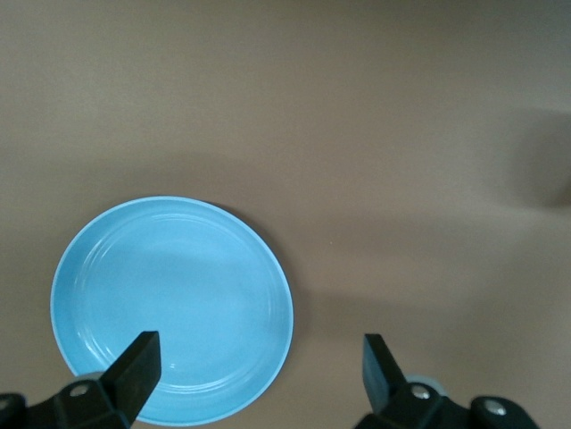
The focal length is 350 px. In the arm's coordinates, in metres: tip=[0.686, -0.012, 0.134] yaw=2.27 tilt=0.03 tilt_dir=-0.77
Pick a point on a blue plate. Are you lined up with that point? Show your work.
Blue plate: pixel (171, 265)
Spot straight below the gripper: (276, 274)
Error right in the picture ~ -0.090 m
Error up in the picture ~ 0.003 m
Picture right, in the arm's axes = (cos(yaw), sin(yaw)) = (cos(2.27), sin(2.27)) = (-0.644, 0.765)
Picture up, in the arm's axes = (-sin(yaw), cos(yaw)) = (-0.765, -0.644)
Move = error right * picture right + error up * picture up = -0.090 * (-0.644, 0.765) + 0.003 * (-0.765, -0.644) = (0.056, -0.071) m
Goal = tip + move = (0.686, -0.012) + (0.056, -0.071) = (0.742, -0.083) m
Length of the move = sqrt(0.056**2 + (-0.071)**2) = 0.090 m
Lined up (within 0.02 m)? 0.090 >= 0.02, so no
